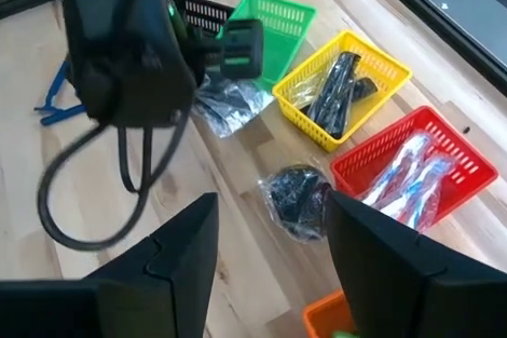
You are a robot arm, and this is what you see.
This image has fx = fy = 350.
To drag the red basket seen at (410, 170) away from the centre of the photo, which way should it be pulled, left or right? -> right
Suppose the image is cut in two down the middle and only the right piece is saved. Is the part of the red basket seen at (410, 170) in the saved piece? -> yes
